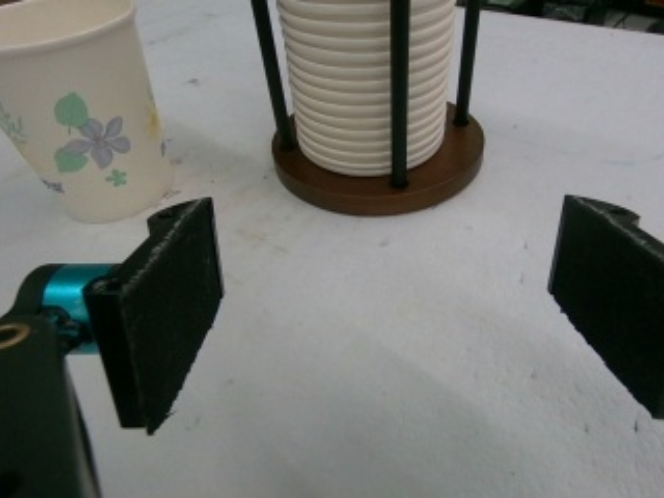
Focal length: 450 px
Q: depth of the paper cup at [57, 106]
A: 6.8 inches
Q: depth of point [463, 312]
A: 6.0 inches
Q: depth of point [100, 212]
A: 8.1 inches
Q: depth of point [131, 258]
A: 3.2 inches
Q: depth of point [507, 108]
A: 10.2 inches
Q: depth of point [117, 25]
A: 6.8 inches
